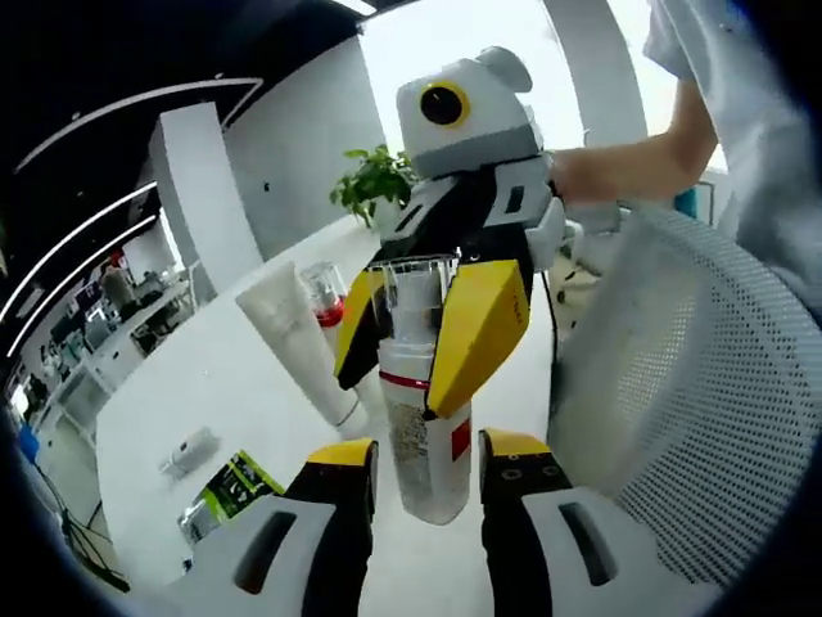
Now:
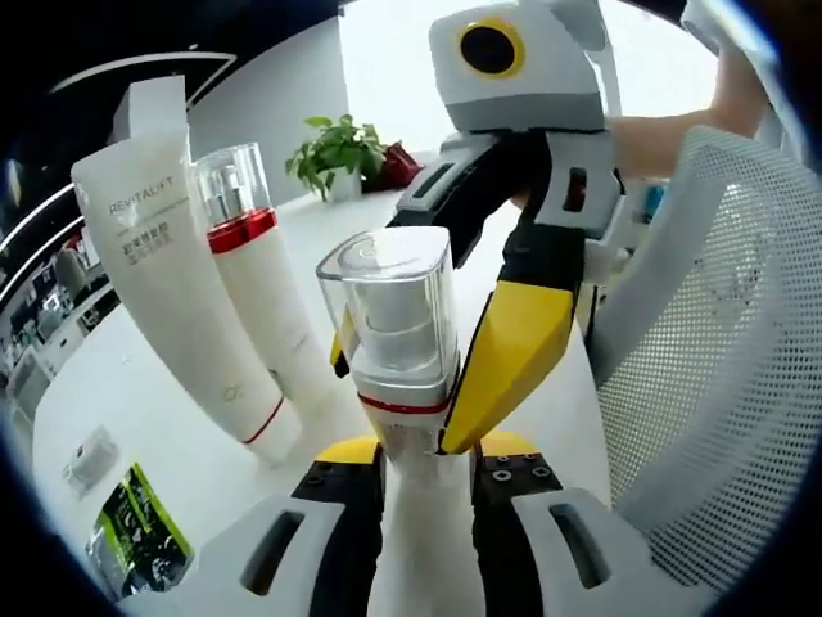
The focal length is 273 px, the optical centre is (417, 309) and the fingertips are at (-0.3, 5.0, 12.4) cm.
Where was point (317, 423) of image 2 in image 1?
[377, 416]
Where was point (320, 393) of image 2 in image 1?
[378, 396]
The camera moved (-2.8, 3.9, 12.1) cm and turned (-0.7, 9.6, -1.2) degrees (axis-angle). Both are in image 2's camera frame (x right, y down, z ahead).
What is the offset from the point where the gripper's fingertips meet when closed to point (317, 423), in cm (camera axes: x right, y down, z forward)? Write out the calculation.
Match in image 1: (377, 416)
Lens distortion: too large to triangulate
Depth by eye ≈ 15.9 cm
Right of the camera ≈ -6.5 cm
Down from the camera ≈ 7.4 cm
Offset = (right, down, depth) - fingertips = (-6.5, 7.4, 15.9) - (-0.3, 5.0, 12.4) = (-6.2, 2.4, 3.5) cm
If I closed now, would that point be between the fingertips? no
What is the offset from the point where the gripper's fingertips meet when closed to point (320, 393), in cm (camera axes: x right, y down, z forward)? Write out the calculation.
Match in image 1: (378, 396)
Lens distortion: too large to triangulate
Depth by eye ≈ 17.0 cm
Right of the camera ≈ -6.6 cm
Down from the camera ≈ 5.7 cm
Offset = (right, down, depth) - fingertips = (-6.6, 5.7, 17.0) - (-0.3, 5.0, 12.4) = (-6.3, 0.7, 4.6) cm
If I closed now, would that point be between the fingertips? no
